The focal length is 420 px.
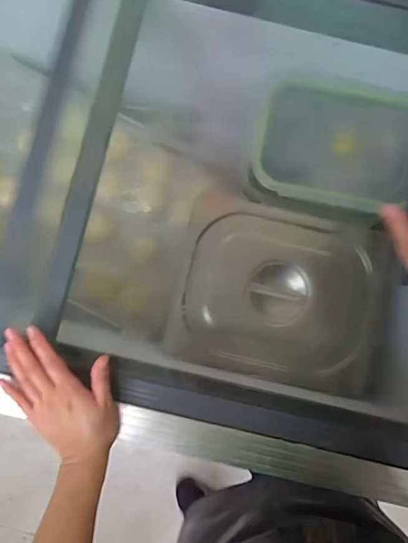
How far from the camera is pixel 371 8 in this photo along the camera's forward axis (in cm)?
64.6

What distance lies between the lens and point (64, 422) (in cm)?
46.2

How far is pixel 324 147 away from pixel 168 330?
1.353 feet

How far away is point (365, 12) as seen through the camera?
65.2cm

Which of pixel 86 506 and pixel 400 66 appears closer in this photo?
pixel 86 506

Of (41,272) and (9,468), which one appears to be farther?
(9,468)

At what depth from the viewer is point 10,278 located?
526 mm

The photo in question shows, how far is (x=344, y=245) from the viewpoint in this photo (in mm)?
702

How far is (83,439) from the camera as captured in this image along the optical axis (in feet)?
1.49

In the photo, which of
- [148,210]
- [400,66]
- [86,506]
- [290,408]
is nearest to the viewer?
[86,506]

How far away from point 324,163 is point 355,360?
1.120 feet

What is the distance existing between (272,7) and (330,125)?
0.22m

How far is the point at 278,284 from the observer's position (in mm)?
677

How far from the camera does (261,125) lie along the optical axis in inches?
27.83

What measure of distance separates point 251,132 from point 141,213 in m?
0.29

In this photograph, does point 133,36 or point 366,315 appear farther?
point 366,315

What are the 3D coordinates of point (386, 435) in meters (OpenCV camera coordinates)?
(0.217, 0.195, 0.500)

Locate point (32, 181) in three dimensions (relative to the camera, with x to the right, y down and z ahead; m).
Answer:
(-0.219, -0.115, 0.539)

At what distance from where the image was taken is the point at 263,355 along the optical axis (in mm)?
741

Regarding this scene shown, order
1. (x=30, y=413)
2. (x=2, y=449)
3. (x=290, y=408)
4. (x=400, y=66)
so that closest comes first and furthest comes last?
1. (x=30, y=413)
2. (x=290, y=408)
3. (x=400, y=66)
4. (x=2, y=449)

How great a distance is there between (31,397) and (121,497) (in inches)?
40.53

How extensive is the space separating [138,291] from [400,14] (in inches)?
26.68

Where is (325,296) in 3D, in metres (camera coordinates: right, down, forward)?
(0.207, 0.042, 0.720)
